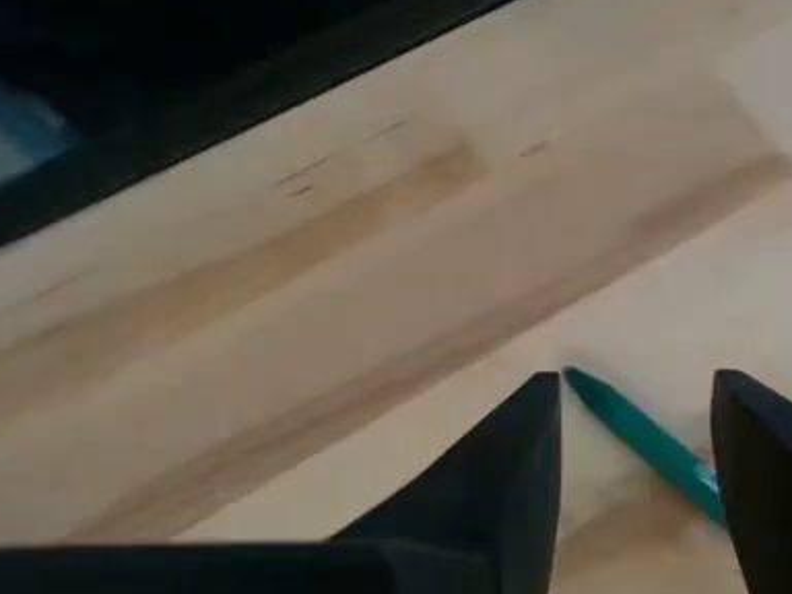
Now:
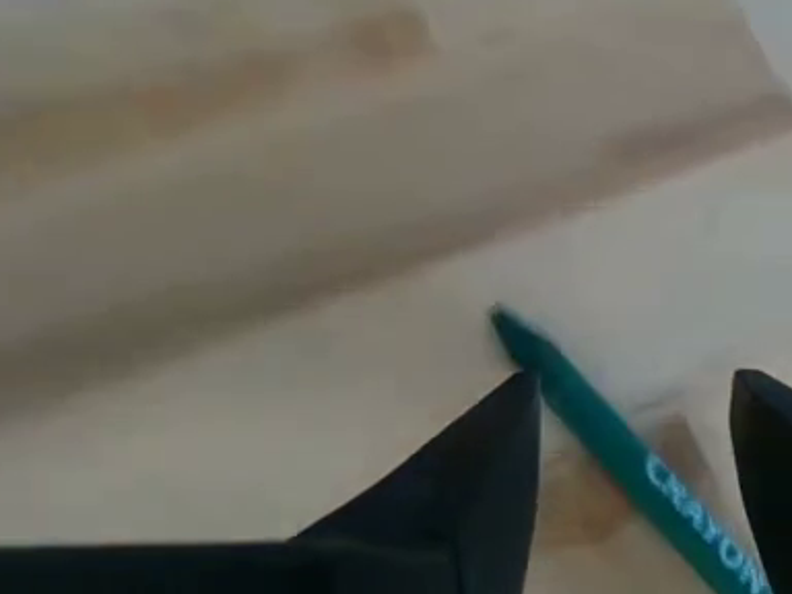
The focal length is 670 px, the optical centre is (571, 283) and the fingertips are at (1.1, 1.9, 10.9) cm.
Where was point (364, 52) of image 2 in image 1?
[435, 182]
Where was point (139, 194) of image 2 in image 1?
[281, 324]
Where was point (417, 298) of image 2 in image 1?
[504, 368]
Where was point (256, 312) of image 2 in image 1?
[380, 400]
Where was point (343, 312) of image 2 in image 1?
[447, 389]
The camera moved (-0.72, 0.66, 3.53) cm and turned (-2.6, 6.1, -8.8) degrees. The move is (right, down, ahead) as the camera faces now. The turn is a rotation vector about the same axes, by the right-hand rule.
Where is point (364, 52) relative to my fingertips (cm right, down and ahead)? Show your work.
In image 1: (435, 182)
Lens distortion: small
With the camera's turn undone = (435, 182) rotated by (2.6, -6.1, 8.8) degrees = (378, 122)
Parallax in y = 122 - 52 = 70 px
Pixels from centre = 122 - 283 = -161 px
Depth = (focal length * move down - pixels from centre * move ahead) / parallax = (670 * 0.66 - (-161) * 3.53) / 70 = (442.2 - (-568.33)) / 70 = 1010.53 / 70 = 14.4 cm
Right of the camera = (x - centre x) * depth / focal length = (364 - 571) * 14.4 / 670 = -4.4 cm
Down from the camera = (y - centre y) * depth / focal length = (52 - 283) * 14.4 / 670 = -5.0 cm
From the fingertips = (right, down, depth) - fingertips = (-4.4, -5.0, 14.4) - (1.1, 1.9, 10.9) = (-5.5, -6.9, 3.5) cm
If I closed now, would that point be between the fingertips? no
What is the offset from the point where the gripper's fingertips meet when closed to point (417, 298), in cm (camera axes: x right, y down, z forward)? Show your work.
In image 1: (504, 368)
Lens distortion: small
With the camera's turn undone = (504, 368) rotated by (2.6, -6.1, 8.8) degrees = (421, 322)
Parallax in y = 322 - 298 = 24 px
Pixels from centre = 322 - 283 = 39 px
Depth = (focal length * move down - pixels from centre * move ahead) / parallax = (670 * 0.66 - 39 * 3.53) / 24 = (442.2 - 137.67) / 24 = 304.53 / 24 = 12.7 cm
Right of the camera = (x - centre x) * depth / focal length = (417 - 571) * 12.7 / 670 = -2.9 cm
Down from the camera = (y - centre y) * depth / focal length = (298 - 283) * 12.7 / 670 = 0.3 cm
From the fingertips = (right, down, depth) - fingertips = (-2.9, 0.3, 12.7) - (1.1, 1.9, 10.9) = (-4.0, -1.6, 1.8) cm
If I closed now, would that point be between the fingertips? no
